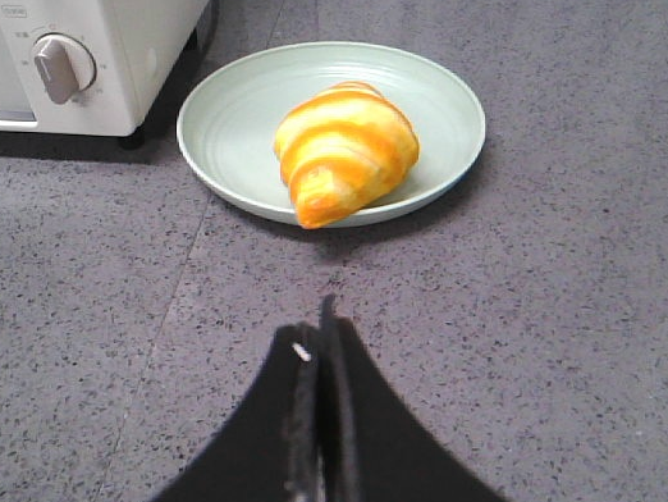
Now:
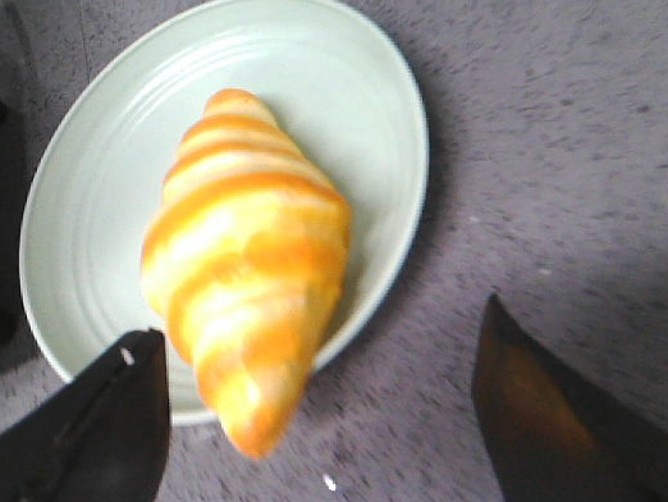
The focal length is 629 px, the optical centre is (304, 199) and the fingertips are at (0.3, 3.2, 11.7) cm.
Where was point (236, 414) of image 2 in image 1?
[313, 192]
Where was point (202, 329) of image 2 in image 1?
[317, 149]
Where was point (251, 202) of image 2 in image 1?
[378, 108]
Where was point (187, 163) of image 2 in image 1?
[339, 87]
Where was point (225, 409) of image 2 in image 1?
[308, 188]
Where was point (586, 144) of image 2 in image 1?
[565, 211]
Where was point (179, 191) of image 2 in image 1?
[333, 91]
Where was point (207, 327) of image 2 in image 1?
[321, 148]
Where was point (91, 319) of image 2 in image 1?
[206, 160]
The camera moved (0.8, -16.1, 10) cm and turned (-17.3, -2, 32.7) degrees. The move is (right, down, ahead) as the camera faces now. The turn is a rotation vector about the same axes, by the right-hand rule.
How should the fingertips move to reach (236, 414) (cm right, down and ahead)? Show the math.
In image 1: (313, 192)
Lens distortion: small
With the camera's turn undone = (313, 192) rotated by (17.3, 2, -32.7) degrees = (274, -4)
Shift in y = -4 − 414 = -418 px
Pixels from centre = -4 − 199 = -203 px
Depth = (focal length × move down − pixels from centre × move ahead) / shift = (629 × (-16.1) − (-203) × 10) / (-418) = (-10126.9 − (-2030)) / (-418) = -8096.9 / (-418) = 19.4 cm
Right of the camera = (x − centre x) × depth / focal length = (236 − 304) × 19.4 / 629 = -2.1 cm
Down from the camera = (y − centre y) × depth / focal length = (414 − 199) × 19.4 / 629 = 6.6 cm
From the fingertips = (right, down, depth) − fingertips = (-2.1, 6.6, 19.4) − (0.3, 3.2, 11.7) = (-2.4, 3.4, 7.7) cm
Would the fingertips close on that exact spot? no
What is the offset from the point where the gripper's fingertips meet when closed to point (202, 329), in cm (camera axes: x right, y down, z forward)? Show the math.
In image 1: (317, 149)
Lens distortion: small
With the camera's turn undone = (317, 149) rotated by (17.3, 2, -32.7) degrees = (253, -48)
Shift in y = -48 − 329 = -377 px
Pixels from centre = -48 − 199 = -247 px
Depth = (focal length × move down − pixels from centre × move ahead) / shift = (629 × (-16.1) − (-247) × 10) / (-377) = (-10126.9 − (-2470)) / (-377) = -7656.9 / (-377) = 20.3 cm
Right of the camera = (x − centre x) × depth / focal length = (202 − 304) × 20.3 / 629 = -3.3 cm
Down from the camera = (y − centre y) × depth / focal length = (329 − 199) × 20.3 / 629 = 4.2 cm
From the fingertips = (right, down, depth) − fingertips = (-3.3, 4.2, 20.3) − (0.3, 3.2, 11.7) = (-3.6, 1.0, 8.6) cm
Would the fingertips close on that exact spot? no
